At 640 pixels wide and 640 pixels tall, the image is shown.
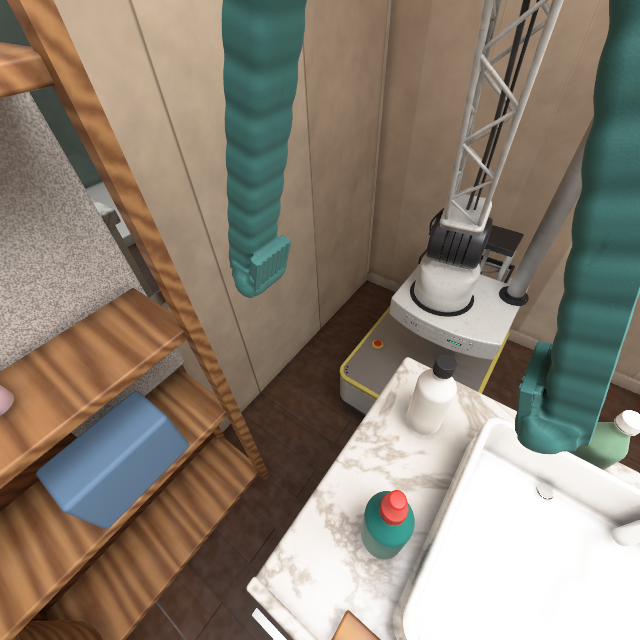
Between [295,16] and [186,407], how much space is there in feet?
3.189

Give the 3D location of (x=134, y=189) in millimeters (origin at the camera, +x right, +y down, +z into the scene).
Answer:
(-261, -184, 471)

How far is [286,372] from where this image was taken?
171.5cm

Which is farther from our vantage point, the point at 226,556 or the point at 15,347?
the point at 226,556

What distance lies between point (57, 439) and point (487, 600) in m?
0.708

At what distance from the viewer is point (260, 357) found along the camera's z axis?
150.8cm

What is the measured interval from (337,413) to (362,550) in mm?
1025

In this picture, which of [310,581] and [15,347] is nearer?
[310,581]

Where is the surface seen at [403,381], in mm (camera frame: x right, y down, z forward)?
(183, 134, 732)

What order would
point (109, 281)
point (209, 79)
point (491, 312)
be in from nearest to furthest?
point (109, 281)
point (209, 79)
point (491, 312)

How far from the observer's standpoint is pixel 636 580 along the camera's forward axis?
484 mm

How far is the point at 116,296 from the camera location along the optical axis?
75.9 centimetres

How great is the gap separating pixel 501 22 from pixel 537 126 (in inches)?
13.70

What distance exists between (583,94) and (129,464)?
1659 millimetres

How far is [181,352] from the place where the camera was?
3.594ft

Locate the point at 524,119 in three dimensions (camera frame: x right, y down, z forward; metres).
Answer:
(0.732, -0.718, 1.199)

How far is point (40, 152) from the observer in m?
0.549

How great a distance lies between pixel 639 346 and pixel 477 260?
1.119 m

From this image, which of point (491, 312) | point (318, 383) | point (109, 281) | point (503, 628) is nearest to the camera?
point (503, 628)

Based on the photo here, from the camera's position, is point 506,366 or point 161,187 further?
point 506,366

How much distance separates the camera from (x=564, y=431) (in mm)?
162

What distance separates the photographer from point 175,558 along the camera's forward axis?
1.131 metres

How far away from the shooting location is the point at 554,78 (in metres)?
1.088
